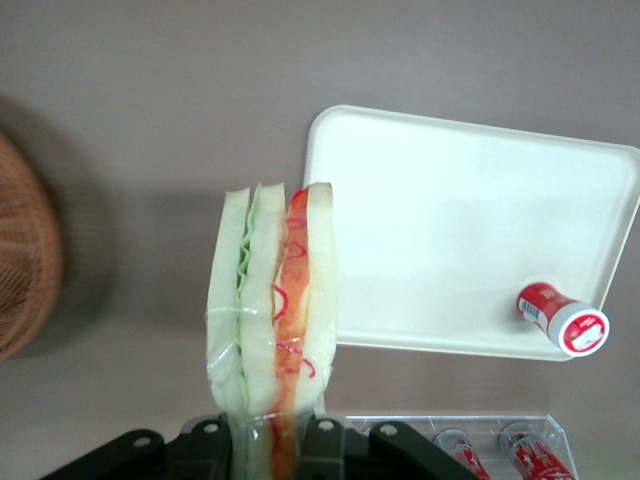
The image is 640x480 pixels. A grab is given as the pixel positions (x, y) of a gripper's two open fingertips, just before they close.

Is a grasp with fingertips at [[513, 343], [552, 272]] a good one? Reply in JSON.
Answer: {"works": false, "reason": "slips"}

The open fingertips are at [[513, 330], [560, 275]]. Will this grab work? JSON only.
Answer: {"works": false, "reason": "slips"}

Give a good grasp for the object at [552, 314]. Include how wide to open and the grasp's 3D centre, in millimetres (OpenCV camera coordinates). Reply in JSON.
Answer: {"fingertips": [[540, 346], [584, 291]], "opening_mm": 74, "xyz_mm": [256, 79, 412]}

